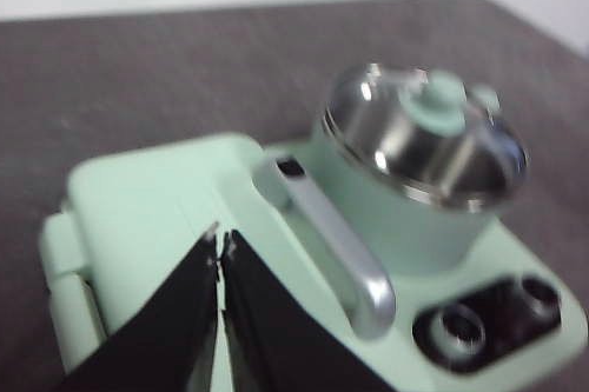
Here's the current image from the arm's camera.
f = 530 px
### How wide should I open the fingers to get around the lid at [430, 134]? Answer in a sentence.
I'd say 15.2 centimetres.

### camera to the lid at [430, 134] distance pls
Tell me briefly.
Somewhere near 40.9 centimetres.

